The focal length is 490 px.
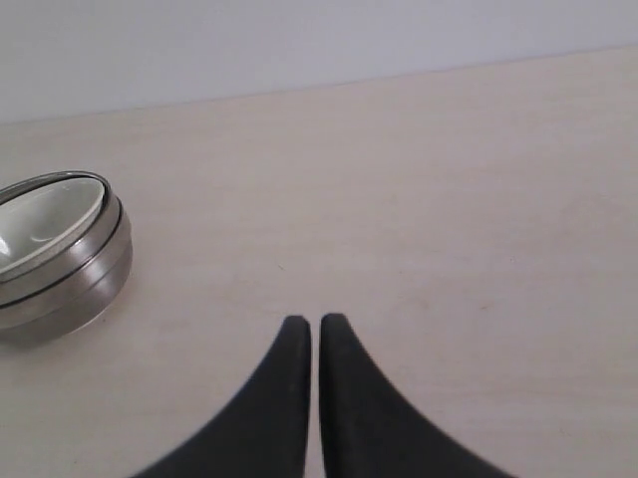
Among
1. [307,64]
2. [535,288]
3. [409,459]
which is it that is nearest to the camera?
[409,459]

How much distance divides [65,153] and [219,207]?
282 mm

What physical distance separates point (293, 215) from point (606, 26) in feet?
1.44

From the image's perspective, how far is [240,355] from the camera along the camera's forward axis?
329mm

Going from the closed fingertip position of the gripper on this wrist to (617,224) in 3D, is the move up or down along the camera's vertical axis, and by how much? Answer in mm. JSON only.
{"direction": "up", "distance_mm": 28}

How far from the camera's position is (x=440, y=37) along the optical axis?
60.1 centimetres

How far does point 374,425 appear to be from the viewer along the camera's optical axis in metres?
0.07

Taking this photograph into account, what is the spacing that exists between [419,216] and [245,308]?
16.1 centimetres

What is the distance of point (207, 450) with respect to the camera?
0.06m

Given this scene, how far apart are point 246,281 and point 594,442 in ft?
0.81

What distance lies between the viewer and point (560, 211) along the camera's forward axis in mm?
387

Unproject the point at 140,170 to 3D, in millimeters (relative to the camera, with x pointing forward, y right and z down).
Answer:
(557, -200, -55)

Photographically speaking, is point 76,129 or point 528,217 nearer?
point 528,217

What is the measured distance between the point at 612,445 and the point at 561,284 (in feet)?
0.36

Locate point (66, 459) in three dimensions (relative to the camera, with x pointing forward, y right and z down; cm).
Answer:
(29.0, -14.7, 14.1)

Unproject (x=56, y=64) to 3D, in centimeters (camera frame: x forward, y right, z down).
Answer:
(68.0, -35.8, -21.3)

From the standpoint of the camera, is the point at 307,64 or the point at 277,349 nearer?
the point at 277,349

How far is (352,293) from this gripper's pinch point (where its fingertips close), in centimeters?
23.8

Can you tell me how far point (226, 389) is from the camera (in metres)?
0.31

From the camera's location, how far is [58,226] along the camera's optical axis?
39.6 cm

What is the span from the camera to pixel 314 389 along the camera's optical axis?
0.10 meters

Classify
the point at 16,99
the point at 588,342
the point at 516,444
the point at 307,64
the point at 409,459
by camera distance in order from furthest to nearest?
1. the point at 16,99
2. the point at 307,64
3. the point at 588,342
4. the point at 516,444
5. the point at 409,459

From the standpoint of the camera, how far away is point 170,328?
35.9cm

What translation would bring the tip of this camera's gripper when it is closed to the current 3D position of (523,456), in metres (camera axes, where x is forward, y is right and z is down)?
(0.129, 0.104, 0.087)

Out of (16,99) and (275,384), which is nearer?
(275,384)

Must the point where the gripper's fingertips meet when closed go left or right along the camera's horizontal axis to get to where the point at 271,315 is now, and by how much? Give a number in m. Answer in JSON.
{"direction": "left", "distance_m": 0.032}

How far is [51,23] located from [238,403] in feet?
2.35
